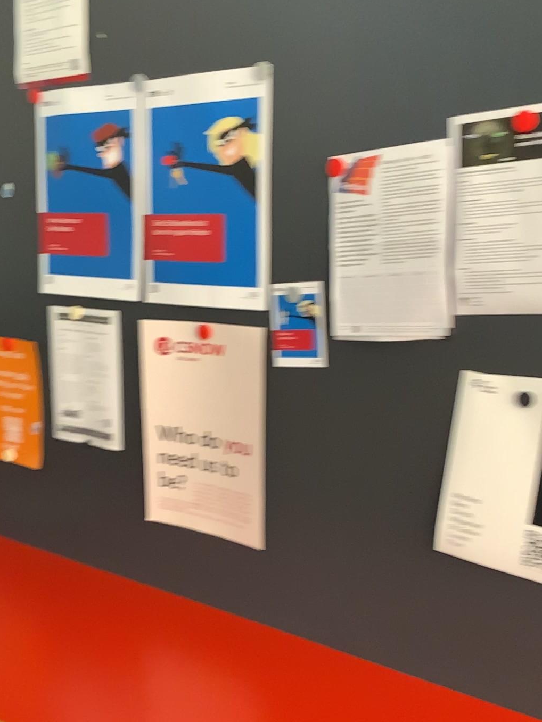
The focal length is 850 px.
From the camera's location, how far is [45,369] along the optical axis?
1865mm

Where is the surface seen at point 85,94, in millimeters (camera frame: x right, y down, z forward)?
(-369, -531, 1694)

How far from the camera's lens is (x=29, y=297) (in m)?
1.87

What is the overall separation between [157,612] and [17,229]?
0.87m

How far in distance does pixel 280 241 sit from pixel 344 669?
0.74 m

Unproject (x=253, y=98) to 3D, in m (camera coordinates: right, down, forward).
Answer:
(-0.03, -0.45, 1.47)

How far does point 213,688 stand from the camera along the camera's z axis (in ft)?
4.58

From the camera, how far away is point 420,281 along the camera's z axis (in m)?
1.33

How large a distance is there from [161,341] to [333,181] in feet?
1.58

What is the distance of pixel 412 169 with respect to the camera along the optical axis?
1.33 meters

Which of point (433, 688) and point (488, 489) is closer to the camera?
point (488, 489)

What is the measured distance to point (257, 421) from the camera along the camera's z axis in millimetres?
1553

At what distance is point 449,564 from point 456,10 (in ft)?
2.79

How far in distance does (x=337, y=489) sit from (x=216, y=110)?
70 cm

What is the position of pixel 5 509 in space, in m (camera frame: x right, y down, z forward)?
(-0.63, 0.35, 2.01)

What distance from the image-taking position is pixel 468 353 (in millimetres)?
1319

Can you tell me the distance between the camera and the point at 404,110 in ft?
4.36

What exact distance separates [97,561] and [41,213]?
754 millimetres

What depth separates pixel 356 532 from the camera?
1.47m
